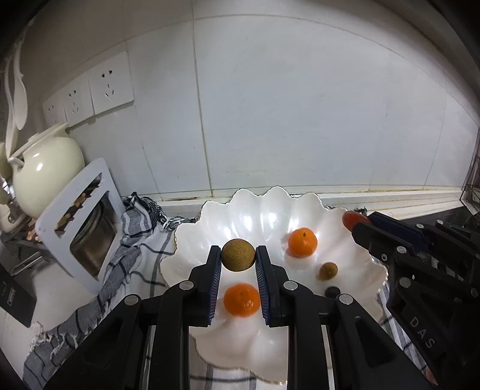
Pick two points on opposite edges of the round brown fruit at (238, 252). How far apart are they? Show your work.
Actual span ≈ 2.1 cm
Endpoints: (238, 238), (238, 271)
Span in pixels = 271 - 238 = 33 px
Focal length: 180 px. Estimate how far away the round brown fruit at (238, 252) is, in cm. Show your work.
Depth = focal length · actual span / span in pixels = 180 · 2.1 / 33 = 11.5 cm
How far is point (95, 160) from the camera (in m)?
0.234
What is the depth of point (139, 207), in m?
0.295
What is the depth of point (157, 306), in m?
0.063
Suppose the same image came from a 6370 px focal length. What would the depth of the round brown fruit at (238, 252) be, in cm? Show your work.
Depth = focal length · actual span / span in pixels = 6370 · 2.1 / 33 = 405.4 cm
